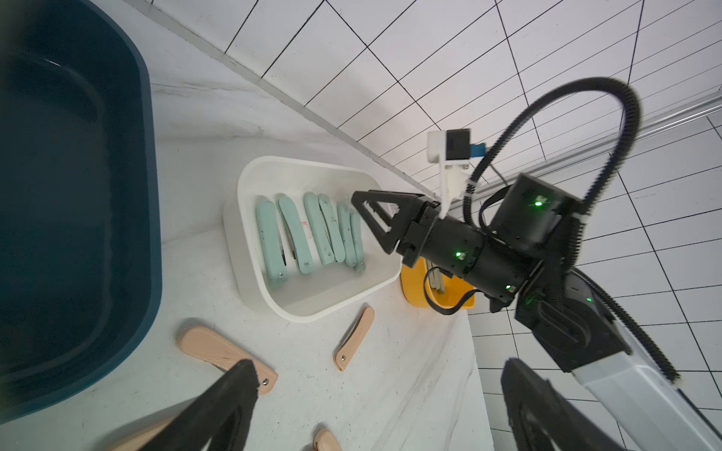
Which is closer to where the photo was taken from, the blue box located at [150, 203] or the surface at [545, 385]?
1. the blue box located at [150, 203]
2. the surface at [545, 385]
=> 2
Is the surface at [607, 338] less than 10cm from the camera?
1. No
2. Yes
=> 1
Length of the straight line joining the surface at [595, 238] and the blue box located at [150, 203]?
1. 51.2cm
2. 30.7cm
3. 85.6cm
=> 3
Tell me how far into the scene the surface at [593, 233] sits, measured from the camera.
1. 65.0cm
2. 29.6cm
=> 1
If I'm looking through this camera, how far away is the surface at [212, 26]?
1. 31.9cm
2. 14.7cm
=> 1
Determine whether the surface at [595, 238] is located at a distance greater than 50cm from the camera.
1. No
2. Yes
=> 2
